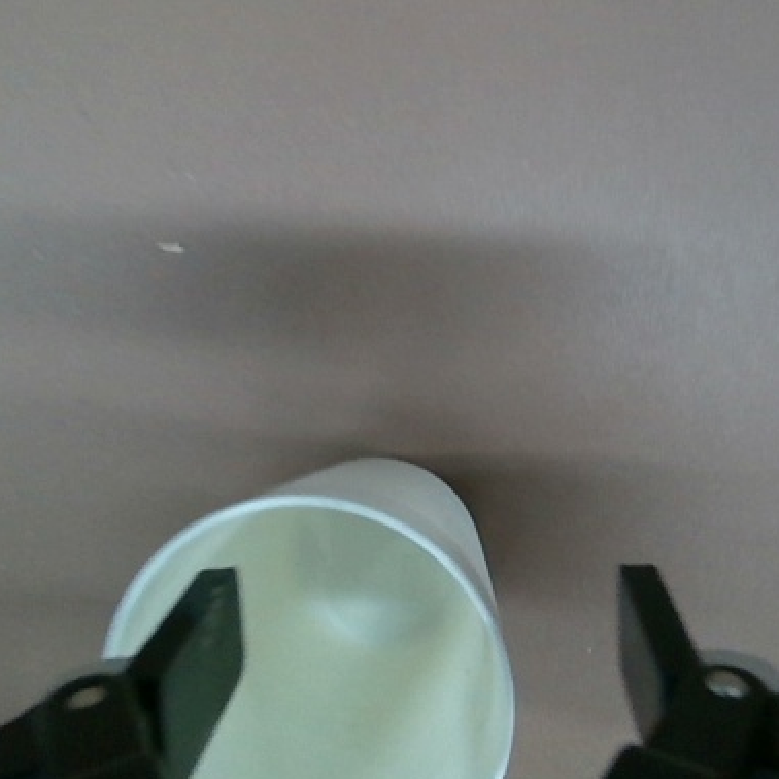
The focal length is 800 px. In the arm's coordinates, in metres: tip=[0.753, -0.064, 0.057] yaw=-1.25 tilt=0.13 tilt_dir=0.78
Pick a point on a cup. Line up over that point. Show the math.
Cup: pixel (378, 676)
Where the gripper would land: (450, 520)
Offset right in the picture ≈ -0.017 m
Offset up in the picture ≈ -0.036 m
Picture right, in the arm's axes = (cos(yaw), sin(yaw)) = (cos(-1.25), sin(-1.25)) = (0.315, -0.949)
Picture up, in the arm's axes = (-sin(yaw), cos(yaw)) = (0.949, 0.315)
Move = offset right × picture right + offset up × picture up = -0.017 × (0.315, -0.949) + (-0.036) × (0.949, 0.315) = (-0.040, 0.005) m
Goal = tip + move = (0.753, -0.064) + (-0.040, 0.005) = (0.713, -0.059) m
Length of the move = √((-0.040)² + 0.005²) = 0.040 m
Lined up before moving (within 0.02 m)? 0.040 ≥ 0.02, so no
